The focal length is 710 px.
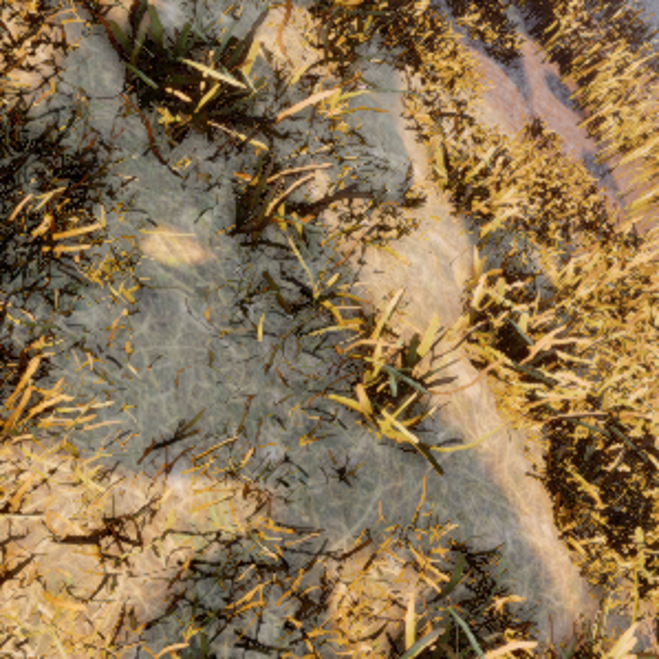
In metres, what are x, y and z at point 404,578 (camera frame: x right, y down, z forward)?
(0.71, 2.14, 6.37)

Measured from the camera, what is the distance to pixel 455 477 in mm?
7357

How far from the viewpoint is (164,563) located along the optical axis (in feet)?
15.5

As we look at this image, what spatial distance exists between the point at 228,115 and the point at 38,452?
162 inches

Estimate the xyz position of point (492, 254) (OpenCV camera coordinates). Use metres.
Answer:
(2.46, -1.14, 10.18)

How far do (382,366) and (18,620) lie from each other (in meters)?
3.29

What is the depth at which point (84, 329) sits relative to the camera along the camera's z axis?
5337 millimetres

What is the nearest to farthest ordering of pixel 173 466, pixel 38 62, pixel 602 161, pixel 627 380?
pixel 173 466, pixel 38 62, pixel 627 380, pixel 602 161

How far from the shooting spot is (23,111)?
5.98m

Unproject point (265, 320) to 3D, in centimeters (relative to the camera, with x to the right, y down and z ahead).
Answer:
(-53, -11, 664)

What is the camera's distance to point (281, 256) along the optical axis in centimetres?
711

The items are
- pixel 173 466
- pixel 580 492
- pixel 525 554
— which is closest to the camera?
pixel 173 466

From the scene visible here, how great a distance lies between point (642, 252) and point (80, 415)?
12.3 m

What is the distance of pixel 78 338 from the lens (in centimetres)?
547

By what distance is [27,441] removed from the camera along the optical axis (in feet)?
16.2

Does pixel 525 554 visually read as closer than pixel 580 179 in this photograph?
Yes

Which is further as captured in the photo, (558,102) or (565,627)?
(558,102)

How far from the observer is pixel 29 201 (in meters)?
5.74

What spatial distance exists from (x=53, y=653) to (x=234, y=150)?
479 cm

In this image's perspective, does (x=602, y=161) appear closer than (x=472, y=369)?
No

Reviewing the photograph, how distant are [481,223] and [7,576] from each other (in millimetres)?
7506

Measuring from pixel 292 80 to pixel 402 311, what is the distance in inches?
118

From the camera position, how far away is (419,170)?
32.3 ft
